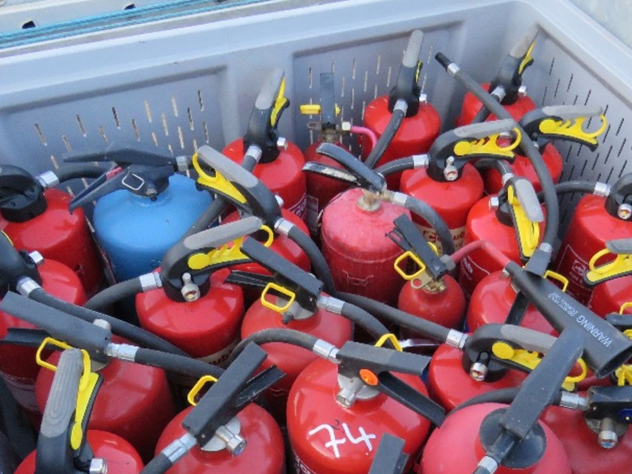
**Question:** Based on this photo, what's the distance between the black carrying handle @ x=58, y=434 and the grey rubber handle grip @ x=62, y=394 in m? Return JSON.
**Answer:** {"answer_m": 0.04}

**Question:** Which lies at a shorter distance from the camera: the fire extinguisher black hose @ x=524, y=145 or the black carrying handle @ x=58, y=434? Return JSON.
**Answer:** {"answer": "black carrying handle"}

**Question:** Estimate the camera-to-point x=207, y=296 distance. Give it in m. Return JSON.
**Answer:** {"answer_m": 1.17}

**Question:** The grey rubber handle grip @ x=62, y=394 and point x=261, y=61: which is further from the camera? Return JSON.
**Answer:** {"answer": "point x=261, y=61"}

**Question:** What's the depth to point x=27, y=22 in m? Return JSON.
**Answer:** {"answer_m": 1.47}

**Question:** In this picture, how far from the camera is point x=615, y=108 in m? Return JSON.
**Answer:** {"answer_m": 1.40}

